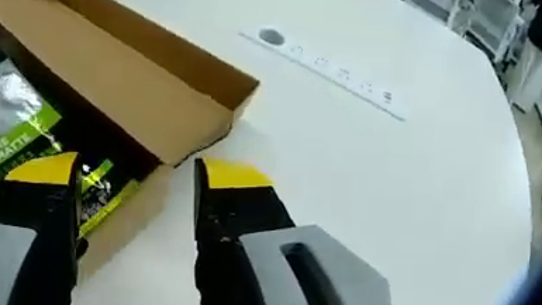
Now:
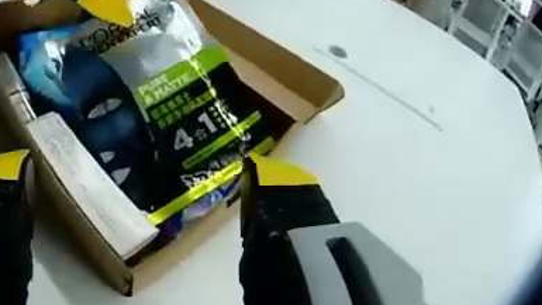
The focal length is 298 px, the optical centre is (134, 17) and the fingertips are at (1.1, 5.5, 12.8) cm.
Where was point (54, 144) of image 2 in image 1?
out of view
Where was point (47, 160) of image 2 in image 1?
out of view
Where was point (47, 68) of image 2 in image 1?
out of view
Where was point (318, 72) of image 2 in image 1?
[233, 70]
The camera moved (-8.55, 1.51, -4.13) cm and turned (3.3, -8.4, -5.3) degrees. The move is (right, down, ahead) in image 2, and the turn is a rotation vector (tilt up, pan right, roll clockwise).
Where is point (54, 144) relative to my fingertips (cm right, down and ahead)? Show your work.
In image 1: out of view, so can't triangulate
Depth ≈ 18.5 cm
Right of the camera ≈ -5.4 cm
Down from the camera ≈ 8.6 cm
Offset = (right, down, depth) - fingertips = (-5.4, 8.6, 18.5) - (1.1, 5.5, 12.8) = (-6.5, 3.1, 5.7) cm
Would the fingertips close on that exact spot? no
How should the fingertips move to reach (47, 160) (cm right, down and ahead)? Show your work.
In image 1: out of view, so can't triangulate
Depth ≈ 17.2 cm
Right of the camera ≈ -5.7 cm
Down from the camera ≈ 9.3 cm
Offset = (right, down, depth) - fingertips = (-5.7, 9.3, 17.2) - (1.1, 5.5, 12.8) = (-6.8, 3.8, 4.4) cm
Would the fingertips close on that exact spot? no
